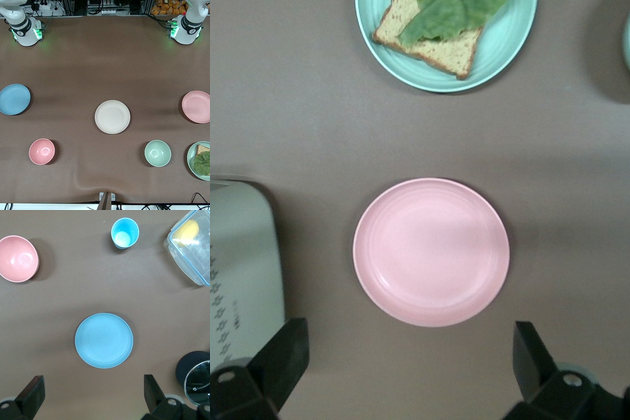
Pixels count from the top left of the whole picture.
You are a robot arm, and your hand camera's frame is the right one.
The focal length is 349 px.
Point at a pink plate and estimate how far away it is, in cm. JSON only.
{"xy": [430, 252], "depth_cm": 46.3}
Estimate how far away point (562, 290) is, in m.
0.47
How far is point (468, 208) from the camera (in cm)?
44.7
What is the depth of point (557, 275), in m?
0.46
